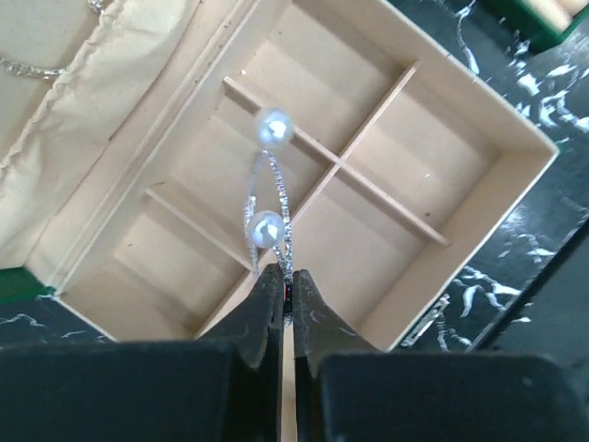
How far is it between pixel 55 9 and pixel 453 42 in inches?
8.55

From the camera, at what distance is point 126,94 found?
191mm

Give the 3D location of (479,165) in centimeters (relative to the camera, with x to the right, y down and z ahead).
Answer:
(11.8, -3.5, 26.3)

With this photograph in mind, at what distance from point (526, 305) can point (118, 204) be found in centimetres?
26.7

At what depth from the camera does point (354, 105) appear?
0.259 m

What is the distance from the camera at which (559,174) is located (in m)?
0.268

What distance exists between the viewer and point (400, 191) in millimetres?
267

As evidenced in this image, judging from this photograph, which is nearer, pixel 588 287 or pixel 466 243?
pixel 466 243

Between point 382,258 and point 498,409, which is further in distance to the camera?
point 382,258

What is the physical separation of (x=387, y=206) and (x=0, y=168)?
0.203 metres

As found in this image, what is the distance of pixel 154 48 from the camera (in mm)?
181

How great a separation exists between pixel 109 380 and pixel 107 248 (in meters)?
0.239

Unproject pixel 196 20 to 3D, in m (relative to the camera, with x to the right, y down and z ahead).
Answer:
(-0.048, -0.097, 0.203)

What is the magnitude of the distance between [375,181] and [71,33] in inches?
7.09

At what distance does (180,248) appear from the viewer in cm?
27.6

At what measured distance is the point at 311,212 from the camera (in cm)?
27.0

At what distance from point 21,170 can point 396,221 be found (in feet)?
0.672

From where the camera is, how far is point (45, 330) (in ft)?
0.960

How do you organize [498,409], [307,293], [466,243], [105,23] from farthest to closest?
1. [466,243]
2. [105,23]
3. [307,293]
4. [498,409]

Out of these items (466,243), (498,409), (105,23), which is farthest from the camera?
(466,243)

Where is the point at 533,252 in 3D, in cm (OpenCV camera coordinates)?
(16.1, 2.1, 27.6)

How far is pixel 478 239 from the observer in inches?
8.55
